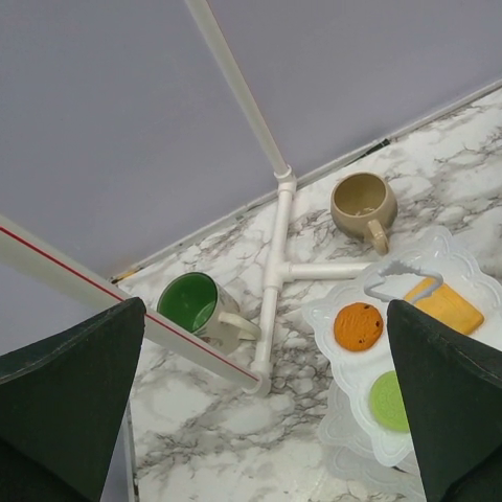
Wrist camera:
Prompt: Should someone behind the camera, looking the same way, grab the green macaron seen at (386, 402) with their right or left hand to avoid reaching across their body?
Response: Right.

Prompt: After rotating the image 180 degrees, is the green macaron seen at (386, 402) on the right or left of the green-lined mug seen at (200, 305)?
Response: Left.

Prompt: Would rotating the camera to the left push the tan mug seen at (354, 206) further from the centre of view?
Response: Yes.

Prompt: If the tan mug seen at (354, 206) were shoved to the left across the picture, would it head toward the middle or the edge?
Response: The middle.

